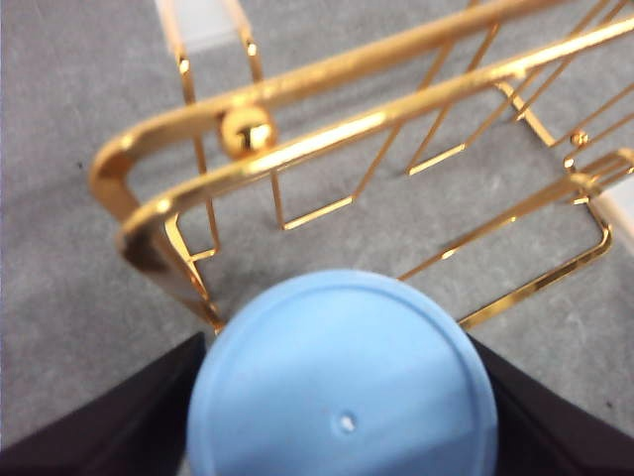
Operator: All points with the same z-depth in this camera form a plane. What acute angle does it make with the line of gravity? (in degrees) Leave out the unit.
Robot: 71
